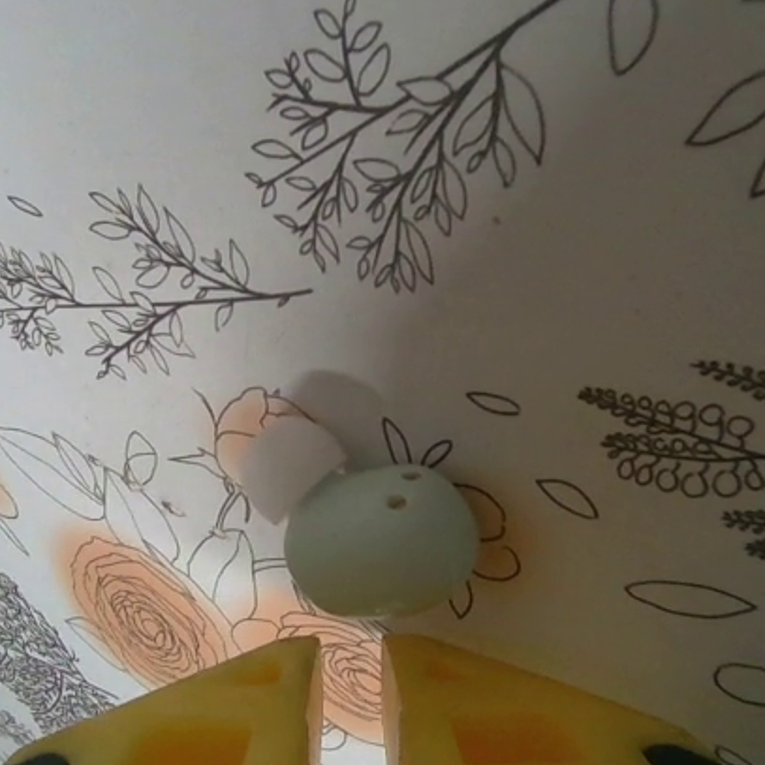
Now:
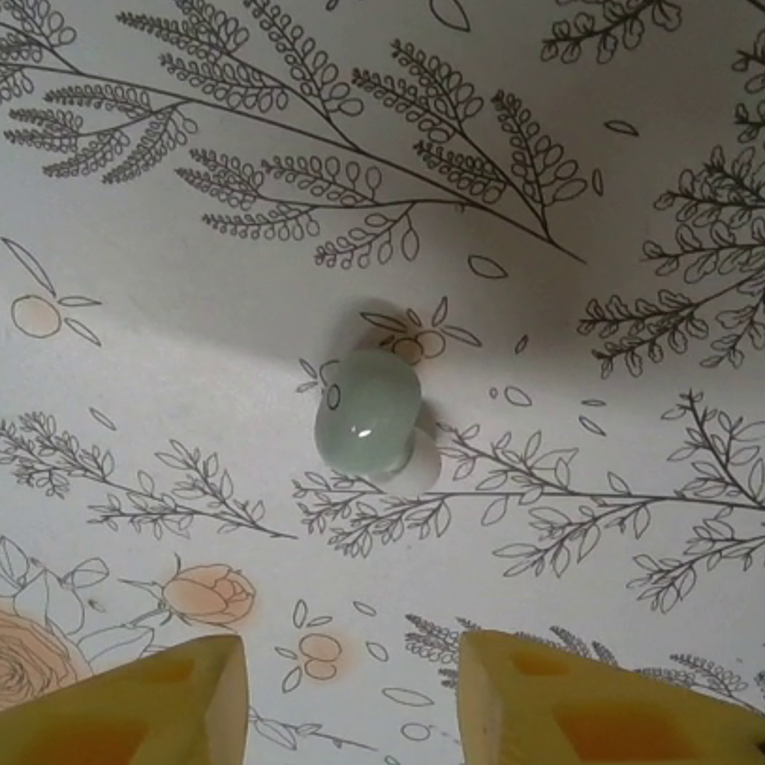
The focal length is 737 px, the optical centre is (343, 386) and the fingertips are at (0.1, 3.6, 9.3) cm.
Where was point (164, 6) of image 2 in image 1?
out of view
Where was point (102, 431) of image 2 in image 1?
[33, 224]
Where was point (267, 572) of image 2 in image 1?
[308, 378]
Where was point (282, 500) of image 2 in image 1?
[256, 224]
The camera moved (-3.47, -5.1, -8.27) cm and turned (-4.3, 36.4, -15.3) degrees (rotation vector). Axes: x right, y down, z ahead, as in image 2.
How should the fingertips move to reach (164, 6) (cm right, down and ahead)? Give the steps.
Same point in image 1: out of view, so can't triangulate
Depth by eye ~ 10.2 cm
Right of the camera = (x - centre x) * depth / focal length = (164 - 343) * 10.2 / 737 = -2.5 cm
Down from the camera = (y - centre y) * depth / focal length = (6 - 386) * 10.2 / 737 = -5.3 cm
Offset = (right, down, depth) - fingertips = (-2.5, -5.3, 10.2) - (0.1, 3.6, 9.3) = (-2.6, -8.9, 0.9) cm
If I closed now, would that point be between the fingertips? no
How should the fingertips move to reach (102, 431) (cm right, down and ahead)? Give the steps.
Same point in image 1: (33, 224)
Lens distortion: small
With the camera's turn undone = (33, 224) rotated by (4.3, -36.4, 15.3) degrees = (-773, -219)
Disparity in x = -773 - 102 = -875 px
Pixels from centre = -773 - 343 = -1116 px
Depth = (focal length * move right - pixels from centre * move ahead) / disparity = (737 * (-3.47) - (-1116) * (-8.27)) / (-875) = (-2557.39 - 9229.32) / (-875) = -11786.71 / (-875) = 13.5 cm
Right of the camera = (x - centre x) * depth / focal length = (102 - 343) * 13.5 / 737 = -4.4 cm
Down from the camera = (y - centre y) * depth / focal length = (431 - 386) * 13.5 / 737 = 0.8 cm
Offset = (right, down, depth) - fingertips = (-4.4, 0.8, 13.5) - (0.1, 3.6, 9.3) = (-4.5, -2.8, 4.2) cm
If I closed now, would that point be between the fingertips? no
